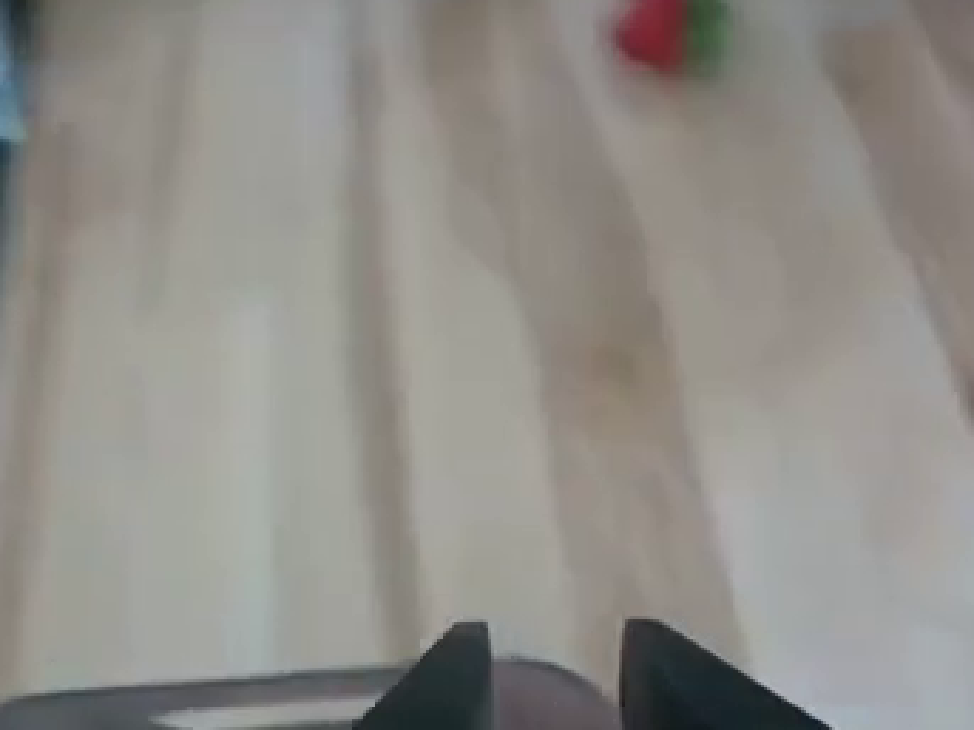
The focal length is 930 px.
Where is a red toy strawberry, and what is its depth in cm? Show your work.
Position in the image: (671, 24)
Edge pixels: (617, 26), (722, 26)
Apparent size = 722 - 617 = 105 px
Actual size ≈ 4.2 cm
Distance = focal length × actual size / apparent size = 930 × 4.2 / 105 = 37.2 cm
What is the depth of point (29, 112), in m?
0.369
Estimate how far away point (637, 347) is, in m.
0.305
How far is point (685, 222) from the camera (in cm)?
32.7
